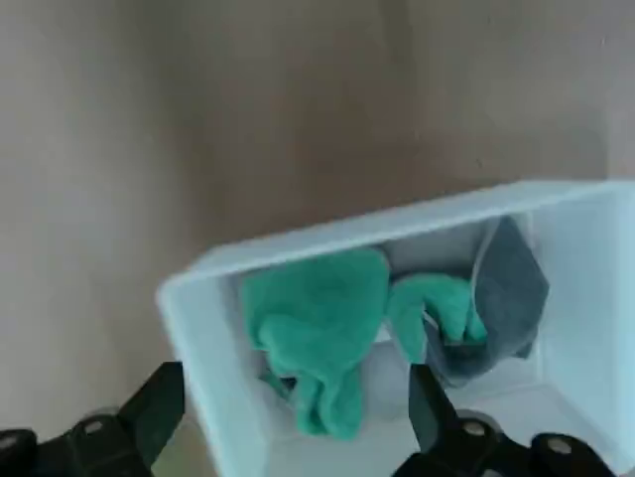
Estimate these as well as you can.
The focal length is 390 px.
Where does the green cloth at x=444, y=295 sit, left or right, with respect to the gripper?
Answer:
right
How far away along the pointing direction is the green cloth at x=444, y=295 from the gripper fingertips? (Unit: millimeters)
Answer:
182
